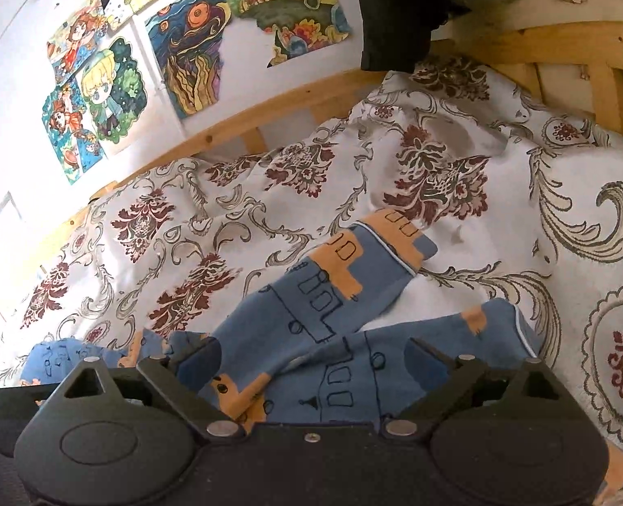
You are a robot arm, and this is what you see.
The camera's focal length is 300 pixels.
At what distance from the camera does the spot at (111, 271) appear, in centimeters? Depth: 51.3 cm.
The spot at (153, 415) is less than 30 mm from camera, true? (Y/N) N
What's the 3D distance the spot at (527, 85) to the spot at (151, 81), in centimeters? ~93.6 cm
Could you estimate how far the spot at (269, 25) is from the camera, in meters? The spot at (269, 25) sits about 0.640 m away.
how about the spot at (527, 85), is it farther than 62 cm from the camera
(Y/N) N
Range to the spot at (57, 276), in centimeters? Approximately 48.0 cm.
